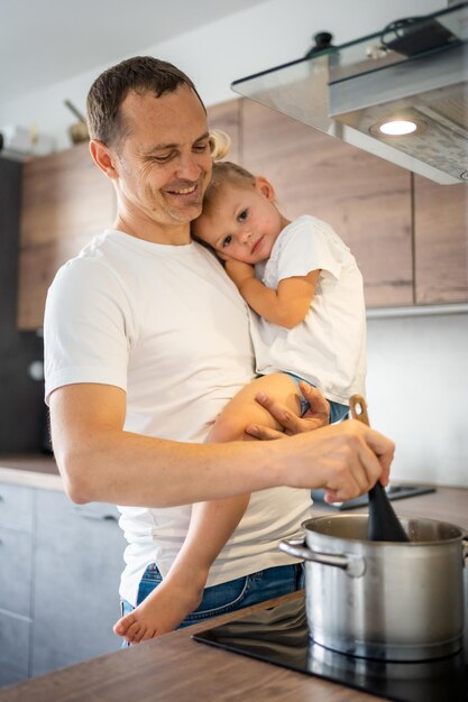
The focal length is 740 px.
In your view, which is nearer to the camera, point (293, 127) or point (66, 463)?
point (66, 463)

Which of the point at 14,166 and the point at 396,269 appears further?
the point at 14,166

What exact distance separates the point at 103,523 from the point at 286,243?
1.42 metres

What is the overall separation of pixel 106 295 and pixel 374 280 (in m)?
1.30

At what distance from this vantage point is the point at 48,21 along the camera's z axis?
309cm

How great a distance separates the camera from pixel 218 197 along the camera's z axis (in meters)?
1.50

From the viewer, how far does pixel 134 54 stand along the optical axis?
3.46 m

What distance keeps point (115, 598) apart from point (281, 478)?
1.74 meters

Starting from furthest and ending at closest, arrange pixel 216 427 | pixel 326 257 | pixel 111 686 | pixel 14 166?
pixel 14 166 > pixel 326 257 > pixel 216 427 > pixel 111 686

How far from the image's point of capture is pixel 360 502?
207 cm

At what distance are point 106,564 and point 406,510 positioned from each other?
1.07 metres

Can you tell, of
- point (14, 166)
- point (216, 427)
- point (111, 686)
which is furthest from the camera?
point (14, 166)

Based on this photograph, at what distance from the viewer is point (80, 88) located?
3.69m

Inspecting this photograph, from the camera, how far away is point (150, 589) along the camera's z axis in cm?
118

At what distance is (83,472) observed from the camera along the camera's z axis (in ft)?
3.13

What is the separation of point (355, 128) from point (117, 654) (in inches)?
29.1

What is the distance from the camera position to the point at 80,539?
8.50 ft

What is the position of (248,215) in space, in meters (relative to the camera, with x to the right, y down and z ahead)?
(0.03, -0.27, 1.50)

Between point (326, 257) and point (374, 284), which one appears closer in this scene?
point (326, 257)

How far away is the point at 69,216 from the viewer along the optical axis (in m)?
3.19

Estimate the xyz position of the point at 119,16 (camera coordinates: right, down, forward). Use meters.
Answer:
(-0.47, -1.37, 3.04)

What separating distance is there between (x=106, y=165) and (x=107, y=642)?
5.78ft

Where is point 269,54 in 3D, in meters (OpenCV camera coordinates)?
(0.14, -1.18, 2.97)
